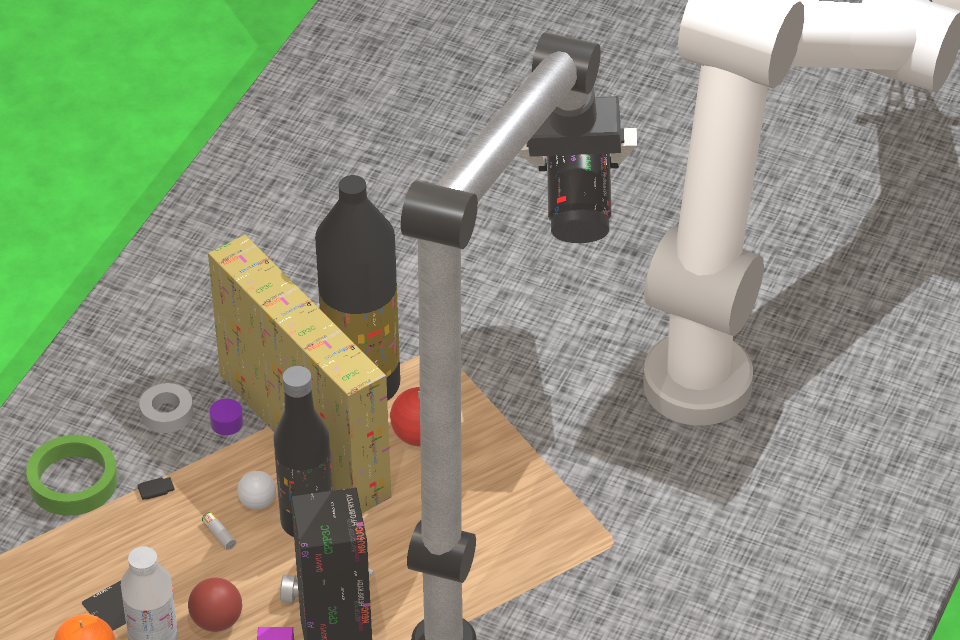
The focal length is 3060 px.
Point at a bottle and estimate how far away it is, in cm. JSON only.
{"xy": [148, 598], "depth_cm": 318.8}
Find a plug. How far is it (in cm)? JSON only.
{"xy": [155, 488], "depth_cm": 341.3}
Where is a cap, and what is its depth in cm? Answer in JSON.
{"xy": [226, 416], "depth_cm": 346.9}
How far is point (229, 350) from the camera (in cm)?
348.1
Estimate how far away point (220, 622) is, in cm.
324.6
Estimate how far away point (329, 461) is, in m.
3.311
